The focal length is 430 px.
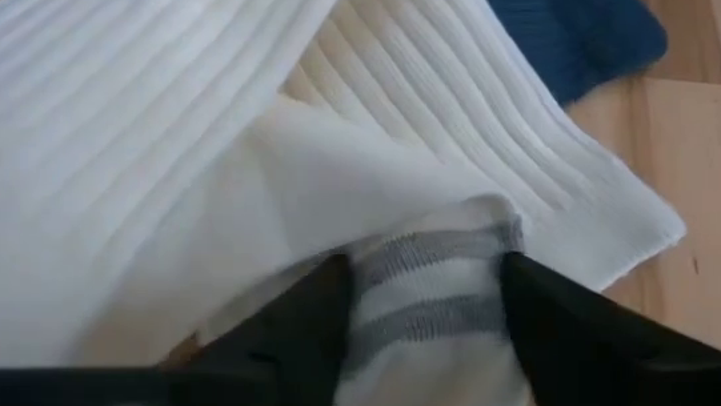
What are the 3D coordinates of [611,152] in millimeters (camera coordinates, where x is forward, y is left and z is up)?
(116, -70, 14)

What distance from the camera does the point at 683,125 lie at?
0.393ft

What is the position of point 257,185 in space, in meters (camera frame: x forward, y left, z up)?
(0.110, 0.026, 0.004)

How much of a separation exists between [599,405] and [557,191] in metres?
0.06

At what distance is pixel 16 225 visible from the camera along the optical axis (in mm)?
104

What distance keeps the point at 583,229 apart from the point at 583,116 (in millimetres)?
36

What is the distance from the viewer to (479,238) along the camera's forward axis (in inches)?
4.02

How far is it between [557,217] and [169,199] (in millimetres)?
97

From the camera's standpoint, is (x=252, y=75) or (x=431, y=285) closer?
(x=431, y=285)

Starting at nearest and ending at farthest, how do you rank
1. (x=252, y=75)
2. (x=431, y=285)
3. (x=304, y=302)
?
(x=304, y=302) → (x=431, y=285) → (x=252, y=75)

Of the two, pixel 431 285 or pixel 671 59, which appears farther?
pixel 671 59

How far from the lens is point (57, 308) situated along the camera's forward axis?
99 mm

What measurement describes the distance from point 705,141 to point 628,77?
0.03 meters

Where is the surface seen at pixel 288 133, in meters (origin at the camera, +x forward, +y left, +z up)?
(0.113, 0.018, 0.018)

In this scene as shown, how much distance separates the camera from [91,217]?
0.346 ft

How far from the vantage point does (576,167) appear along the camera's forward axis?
11.2 cm

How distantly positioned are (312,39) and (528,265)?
8.6 cm

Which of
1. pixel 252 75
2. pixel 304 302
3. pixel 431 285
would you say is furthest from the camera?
pixel 252 75

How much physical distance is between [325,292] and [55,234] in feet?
0.22

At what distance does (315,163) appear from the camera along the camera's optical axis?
110 mm

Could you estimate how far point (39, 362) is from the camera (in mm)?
97

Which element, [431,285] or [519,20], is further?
[519,20]

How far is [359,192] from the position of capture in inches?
4.19
